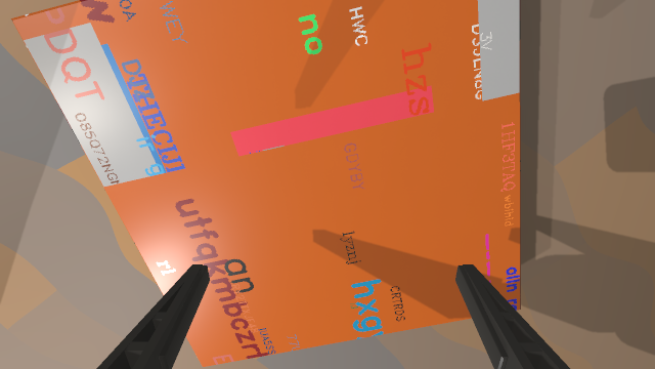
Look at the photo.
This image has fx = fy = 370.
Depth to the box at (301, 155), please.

15.8 centimeters

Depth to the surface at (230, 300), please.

19.2 centimeters

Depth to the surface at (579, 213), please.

20.5 centimeters

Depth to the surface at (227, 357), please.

20.9 centimeters

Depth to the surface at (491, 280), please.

18.9 centimeters

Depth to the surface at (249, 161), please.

15.8 centimeters

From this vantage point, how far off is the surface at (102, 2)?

13.1 centimeters

